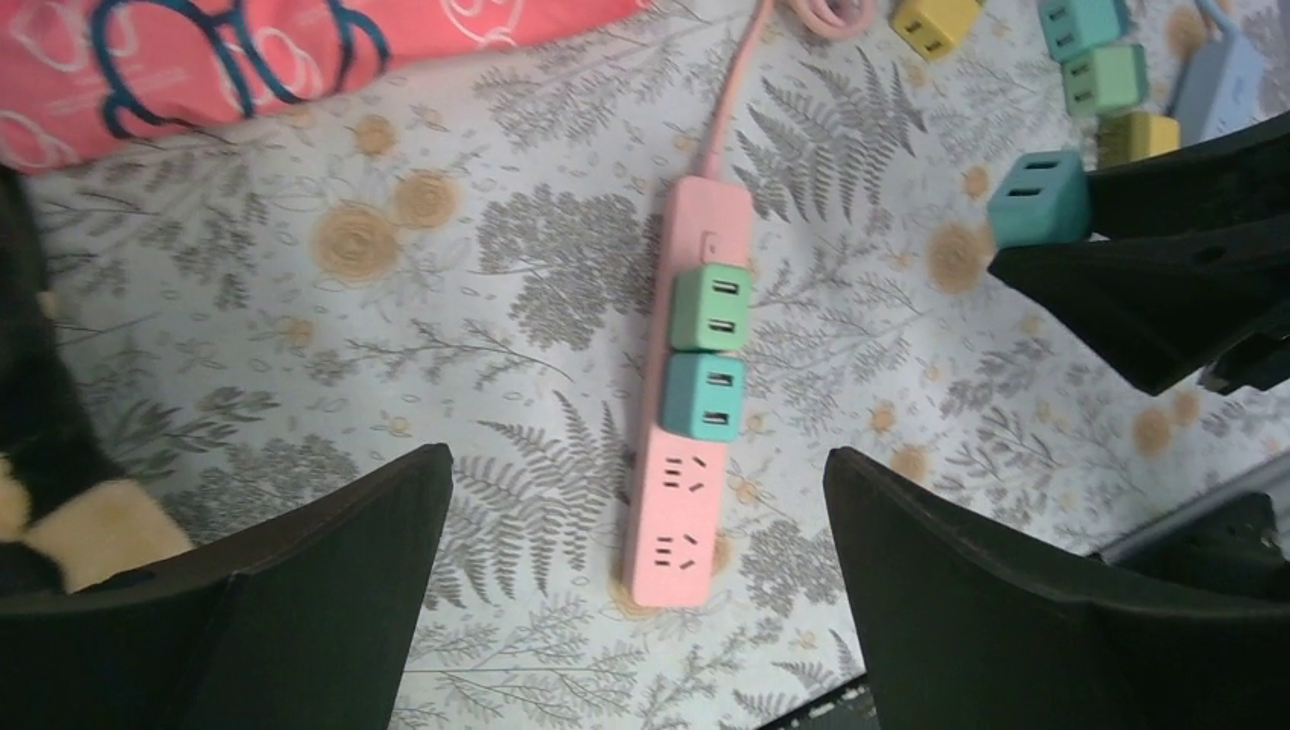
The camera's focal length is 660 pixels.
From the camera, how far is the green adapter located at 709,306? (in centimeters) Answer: around 30.3 centimeters
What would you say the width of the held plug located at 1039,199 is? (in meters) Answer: around 0.042 meters
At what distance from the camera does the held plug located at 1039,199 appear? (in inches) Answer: around 10.1 inches
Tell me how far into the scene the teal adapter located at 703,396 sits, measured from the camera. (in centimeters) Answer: around 30.1 centimeters
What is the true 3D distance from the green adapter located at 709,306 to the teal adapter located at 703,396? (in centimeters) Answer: around 4.1 centimeters
